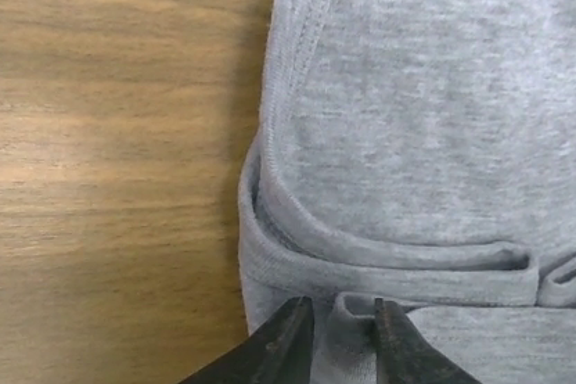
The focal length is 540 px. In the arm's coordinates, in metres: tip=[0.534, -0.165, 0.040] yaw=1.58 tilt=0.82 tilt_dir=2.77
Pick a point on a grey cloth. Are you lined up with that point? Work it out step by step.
Grey cloth: at (518, 101)
Spot straight below the gripper: (340, 306)
Gap right in the picture ≈ 0.063 m
Gap up in the picture ≈ 0.058 m
Picture right, in the arm's axes = (cos(yaw), sin(yaw)) = (cos(1.58), sin(1.58)) = (-0.009, 1.000)
Picture up, in the arm's axes = (-sin(yaw), cos(yaw)) = (-1.000, -0.009)
Move = gap right × picture right + gap up × picture up = 0.063 × (-0.009, 1.000) + 0.058 × (-1.000, -0.009) = (-0.059, 0.062) m
New position = tip + move = (0.534, -0.165) + (-0.059, 0.062) = (0.475, -0.103) m
Distance to move = √((-0.059)² + 0.062²) = 0.086 m
Lined up (within 0.02 m)? 0.086 ≥ 0.02, so no
